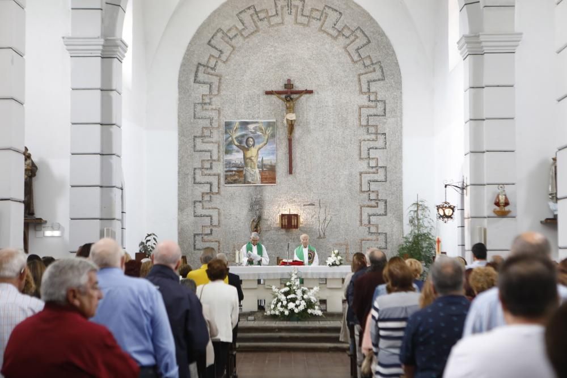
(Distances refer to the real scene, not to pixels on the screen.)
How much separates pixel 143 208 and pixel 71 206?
6.36 metres

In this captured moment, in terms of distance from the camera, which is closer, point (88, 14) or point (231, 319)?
point (231, 319)

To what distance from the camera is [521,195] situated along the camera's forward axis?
1205cm

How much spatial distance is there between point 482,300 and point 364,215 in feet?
46.3

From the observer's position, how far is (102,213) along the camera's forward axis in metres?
11.3

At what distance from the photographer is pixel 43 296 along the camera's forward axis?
3.33m

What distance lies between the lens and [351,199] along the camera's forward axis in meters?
17.7

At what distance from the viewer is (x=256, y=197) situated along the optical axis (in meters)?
17.7

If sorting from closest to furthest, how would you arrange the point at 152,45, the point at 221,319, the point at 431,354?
the point at 431,354 → the point at 221,319 → the point at 152,45

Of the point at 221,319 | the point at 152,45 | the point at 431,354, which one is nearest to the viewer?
the point at 431,354

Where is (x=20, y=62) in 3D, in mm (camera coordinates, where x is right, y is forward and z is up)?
(-2679, 7711, 1292)

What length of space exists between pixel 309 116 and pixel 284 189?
5.99 feet

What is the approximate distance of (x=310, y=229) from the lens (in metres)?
17.6

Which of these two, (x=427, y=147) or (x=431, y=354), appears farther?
(x=427, y=147)

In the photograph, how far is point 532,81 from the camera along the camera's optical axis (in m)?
12.0

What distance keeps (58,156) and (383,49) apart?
28.2 ft

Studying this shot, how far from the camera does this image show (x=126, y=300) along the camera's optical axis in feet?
13.6

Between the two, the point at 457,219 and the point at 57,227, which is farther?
the point at 457,219

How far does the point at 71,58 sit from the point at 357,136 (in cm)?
825

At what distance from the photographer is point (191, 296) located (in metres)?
5.03

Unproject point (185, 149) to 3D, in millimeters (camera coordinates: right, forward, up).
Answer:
(-2300, 17828, 920)

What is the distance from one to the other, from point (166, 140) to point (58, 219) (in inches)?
231

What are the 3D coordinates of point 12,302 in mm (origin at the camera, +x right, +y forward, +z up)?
(-1577, 4406, -659)
